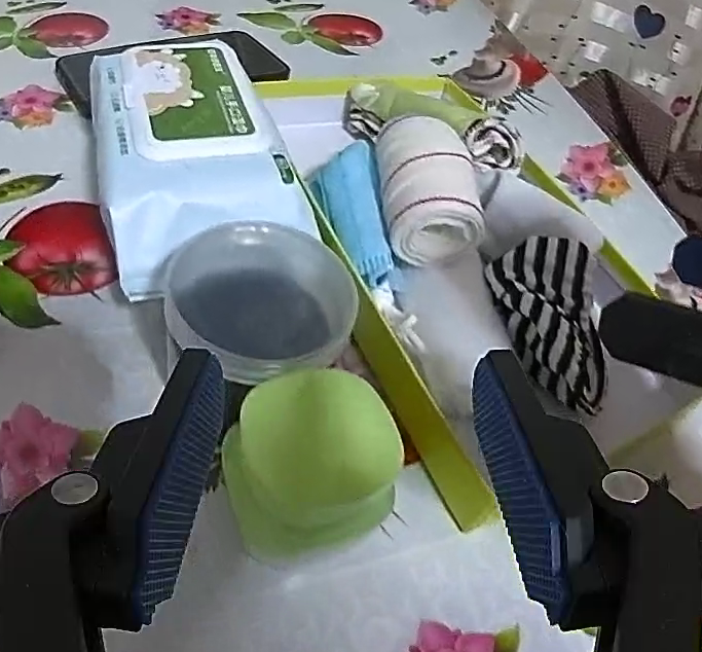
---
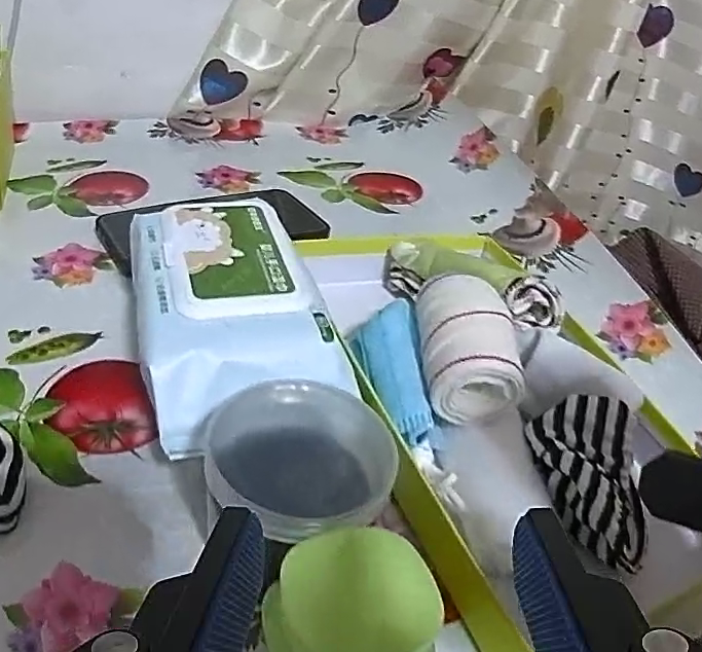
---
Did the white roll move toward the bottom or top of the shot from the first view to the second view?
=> bottom
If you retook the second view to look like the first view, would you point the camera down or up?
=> down
